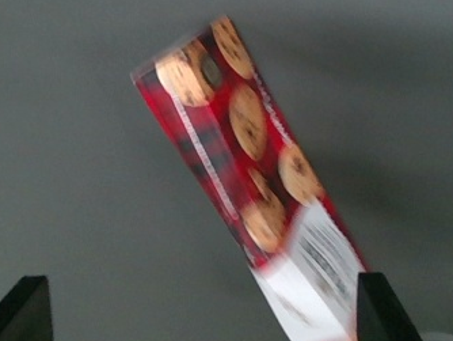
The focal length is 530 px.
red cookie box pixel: [254, 197]
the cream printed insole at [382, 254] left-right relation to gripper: not in this picture
